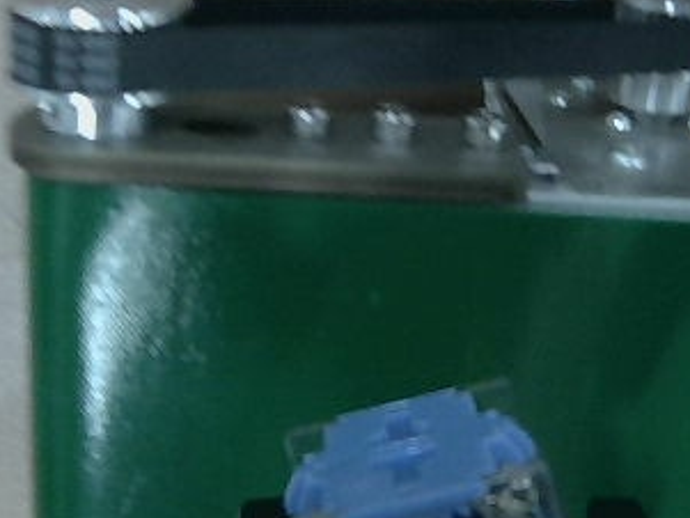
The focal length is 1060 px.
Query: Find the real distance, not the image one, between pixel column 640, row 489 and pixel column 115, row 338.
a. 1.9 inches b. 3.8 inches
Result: b
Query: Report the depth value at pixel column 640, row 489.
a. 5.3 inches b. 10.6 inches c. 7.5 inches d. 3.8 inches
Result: c
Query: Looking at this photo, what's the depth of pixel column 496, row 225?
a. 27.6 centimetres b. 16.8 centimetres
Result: b
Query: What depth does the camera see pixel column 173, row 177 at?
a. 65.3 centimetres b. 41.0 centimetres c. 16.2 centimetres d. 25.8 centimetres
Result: c
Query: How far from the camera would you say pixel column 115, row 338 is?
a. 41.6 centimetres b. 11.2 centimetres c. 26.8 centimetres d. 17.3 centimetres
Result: d
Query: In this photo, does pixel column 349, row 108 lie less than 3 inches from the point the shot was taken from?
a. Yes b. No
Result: b
